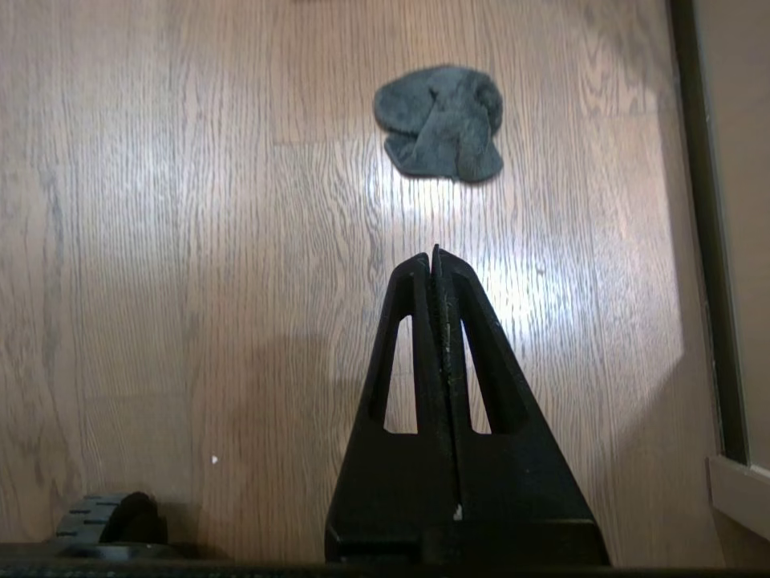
**Determine the physical width of the cloth. Answer in millimeters. A rough figure will do. Leave out the unit.**
147

**Need depth of the cloth from the camera. Answer in millimeters. A rough figure will do. Leave out the unit.**
573

